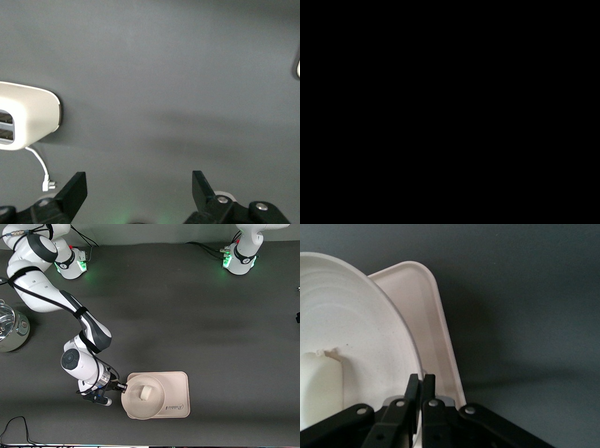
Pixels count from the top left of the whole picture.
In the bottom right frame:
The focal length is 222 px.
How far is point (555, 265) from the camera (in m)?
0.20
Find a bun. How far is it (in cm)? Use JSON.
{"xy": [308, 389], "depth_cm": 18.1}
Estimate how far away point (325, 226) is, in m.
0.31
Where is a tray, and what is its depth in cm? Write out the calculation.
Position in the image: (425, 318)
Edges: (394, 264), (461, 383)
Apparent size = sqrt((461 - 394)^2 + (383 - 264)^2) = 137 px
Real size ≈ 15.4 cm
Distance = focal length * real size / apparent size = 222 * 15.4 / 137 = 25.0 cm
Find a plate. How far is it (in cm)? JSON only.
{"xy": [322, 324], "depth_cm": 20.6}
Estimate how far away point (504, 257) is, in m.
0.22
